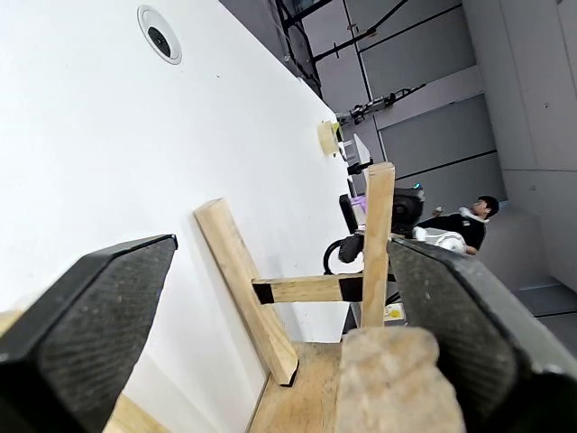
depth of the spot at pixel (254, 323) (cm):
29
closer one (the spot at pixel (219, 51), the spot at pixel (140, 55)):
spot at pixel (140, 55)
closest between the spot at pixel (34, 153) and the spot at pixel (216, 133):
spot at pixel (34, 153)
the spot at pixel (270, 105) observed depth (cm):
57
the spot at pixel (245, 299) depth value (cm):
29
